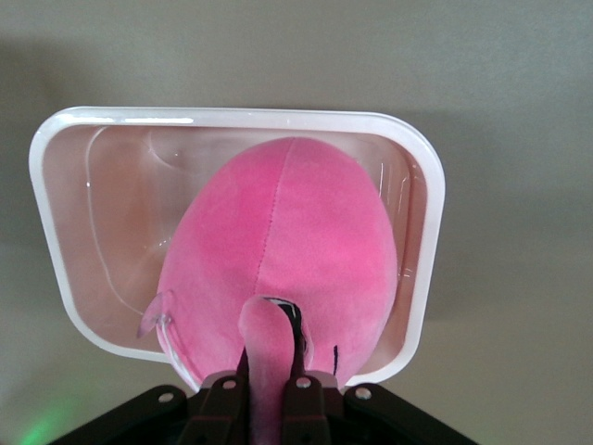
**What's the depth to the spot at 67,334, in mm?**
543 millimetres or so.

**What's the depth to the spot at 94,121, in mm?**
270 millimetres or so.

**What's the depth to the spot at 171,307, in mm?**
174 millimetres or so.

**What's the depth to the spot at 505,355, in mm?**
454 millimetres or so.

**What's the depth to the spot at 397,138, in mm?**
234 millimetres or so.

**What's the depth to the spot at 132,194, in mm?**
408 millimetres or so.

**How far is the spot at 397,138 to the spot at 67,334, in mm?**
Roughly 567 millimetres.

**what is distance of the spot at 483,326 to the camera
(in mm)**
The spot at 483,326 sits about 444 millimetres away.

